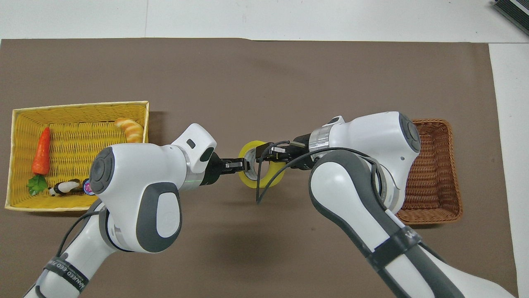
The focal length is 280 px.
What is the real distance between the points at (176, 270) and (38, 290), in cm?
45.9
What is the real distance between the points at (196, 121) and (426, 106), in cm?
73.1
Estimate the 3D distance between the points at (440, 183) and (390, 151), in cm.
52.5
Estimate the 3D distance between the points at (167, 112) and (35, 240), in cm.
53.0
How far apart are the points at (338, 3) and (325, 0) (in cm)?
4.5
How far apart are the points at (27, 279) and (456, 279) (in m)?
1.051
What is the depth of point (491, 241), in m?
0.852
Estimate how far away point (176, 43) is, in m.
0.926
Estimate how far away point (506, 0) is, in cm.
91.7
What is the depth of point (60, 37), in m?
0.932
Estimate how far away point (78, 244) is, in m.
0.462
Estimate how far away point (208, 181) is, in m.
0.582
